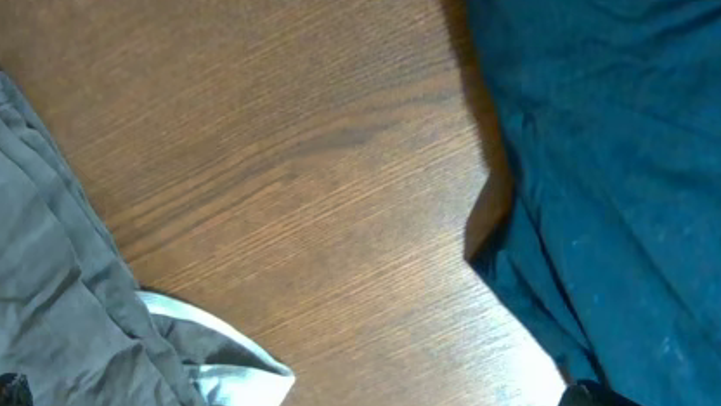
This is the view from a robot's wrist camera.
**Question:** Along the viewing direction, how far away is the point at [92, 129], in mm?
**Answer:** 299 millimeters

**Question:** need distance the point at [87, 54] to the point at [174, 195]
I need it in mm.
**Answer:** 90 millimeters

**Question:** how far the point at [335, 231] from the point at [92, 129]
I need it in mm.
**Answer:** 148 millimeters

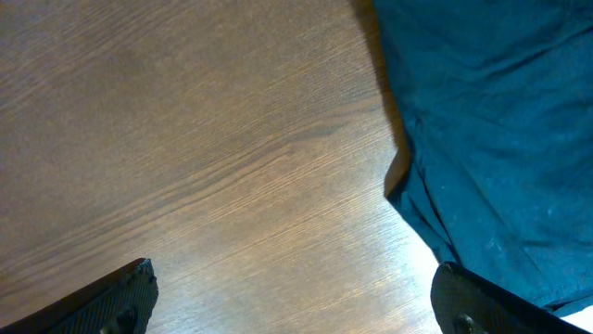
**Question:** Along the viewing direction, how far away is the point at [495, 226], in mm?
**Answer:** 310 millimeters

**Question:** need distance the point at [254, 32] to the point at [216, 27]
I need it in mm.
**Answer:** 38 millimeters

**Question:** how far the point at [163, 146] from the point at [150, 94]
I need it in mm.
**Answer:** 55 millimeters

